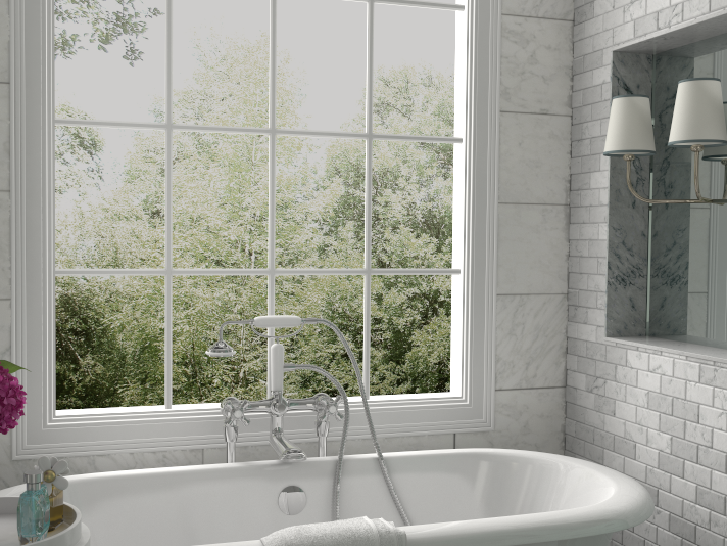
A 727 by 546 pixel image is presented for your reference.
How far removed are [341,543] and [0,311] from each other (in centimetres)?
151

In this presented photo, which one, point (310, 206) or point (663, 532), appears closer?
point (663, 532)

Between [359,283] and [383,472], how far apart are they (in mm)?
5689

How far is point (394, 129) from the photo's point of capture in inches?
351

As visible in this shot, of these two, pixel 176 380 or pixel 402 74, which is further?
pixel 402 74

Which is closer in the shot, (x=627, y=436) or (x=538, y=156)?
(x=627, y=436)

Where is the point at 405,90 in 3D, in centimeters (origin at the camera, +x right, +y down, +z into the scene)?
(42, -179, 893)

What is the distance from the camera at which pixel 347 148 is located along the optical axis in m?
8.76

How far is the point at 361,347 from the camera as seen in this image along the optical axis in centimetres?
888

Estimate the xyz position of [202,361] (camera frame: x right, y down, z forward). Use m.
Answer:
(-1.50, 0.82, 8.37)

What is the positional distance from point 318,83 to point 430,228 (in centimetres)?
181

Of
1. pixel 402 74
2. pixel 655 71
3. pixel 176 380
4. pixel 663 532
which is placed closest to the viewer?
pixel 663 532

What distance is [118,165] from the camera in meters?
8.06

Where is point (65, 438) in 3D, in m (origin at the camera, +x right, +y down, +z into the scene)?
(-1.04, 0.57, 3.12)

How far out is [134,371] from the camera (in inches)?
322

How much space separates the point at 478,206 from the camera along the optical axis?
360 centimetres

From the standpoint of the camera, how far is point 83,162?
26.1 feet

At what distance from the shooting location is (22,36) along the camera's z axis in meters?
3.03

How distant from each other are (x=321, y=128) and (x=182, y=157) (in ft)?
4.46

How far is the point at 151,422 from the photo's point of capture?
3.22m

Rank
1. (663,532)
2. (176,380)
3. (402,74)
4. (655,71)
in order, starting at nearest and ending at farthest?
(663,532) < (655,71) < (176,380) < (402,74)

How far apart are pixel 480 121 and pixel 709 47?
2.83 ft

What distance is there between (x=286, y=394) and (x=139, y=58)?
11.1 feet
